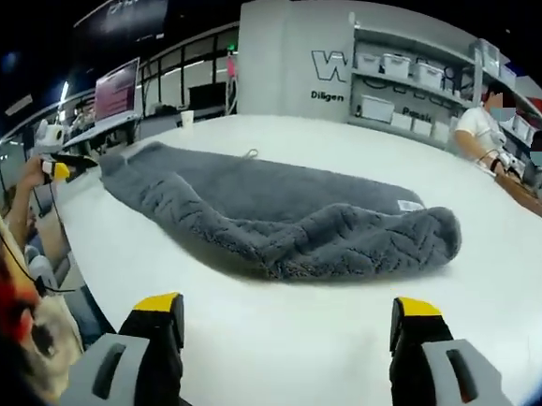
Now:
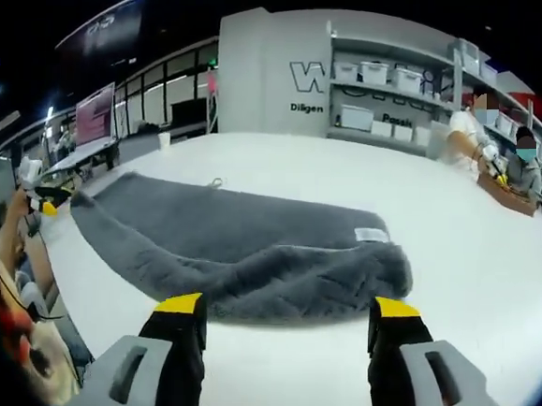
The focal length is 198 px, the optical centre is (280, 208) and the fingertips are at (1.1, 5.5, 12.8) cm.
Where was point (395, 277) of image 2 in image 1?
[448, 234]
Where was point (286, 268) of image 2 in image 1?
[347, 226]
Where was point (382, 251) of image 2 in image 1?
[435, 211]
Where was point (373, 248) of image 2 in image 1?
[424, 211]
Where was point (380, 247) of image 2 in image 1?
[432, 209]
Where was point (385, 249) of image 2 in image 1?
[437, 210]
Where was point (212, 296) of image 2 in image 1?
[278, 253]
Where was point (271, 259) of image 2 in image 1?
[332, 216]
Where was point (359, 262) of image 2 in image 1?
[420, 218]
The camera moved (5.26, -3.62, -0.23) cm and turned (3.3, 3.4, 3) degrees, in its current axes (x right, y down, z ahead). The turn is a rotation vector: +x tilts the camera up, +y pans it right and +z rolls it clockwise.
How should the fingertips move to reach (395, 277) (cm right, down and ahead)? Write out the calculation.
In image 1: (448, 234)
Lens distortion: too large to triangulate
Estimated depth ~ 15.3 cm
Right of the camera ~ 10.6 cm
Down from the camera ~ 6.4 cm
Offset = (right, down, depth) - fingertips = (10.6, 6.4, 15.3) - (1.1, 5.5, 12.8) = (9.5, 0.9, 2.5) cm
Between the fingers? no
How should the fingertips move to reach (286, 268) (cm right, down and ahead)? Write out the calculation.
In image 1: (347, 226)
Lens distortion: small
Without the rotation = (347, 226) rotated by (-3.3, -3.4, -3) degrees = (336, 234)
Shift in x = 336 - 286 = 50 px
Pixels from centre = 336 - 280 = 56 px
Depth = (focal length * move right - pixels from centre * move ahead) / shift = (198 * 5.26 - 56 * (-0.23)) / 50 = (1041.48 - (-12.88)) / 50 = 1054.36 / 50 = 21.1 cm
Right of the camera ~ 0.7 cm
Down from the camera ~ 6.6 cm
Offset = (right, down, depth) - fingertips = (0.7, 6.6, 21.1) - (1.1, 5.5, 12.8) = (-0.4, 1.1, 8.3) cm
Between the fingers? no
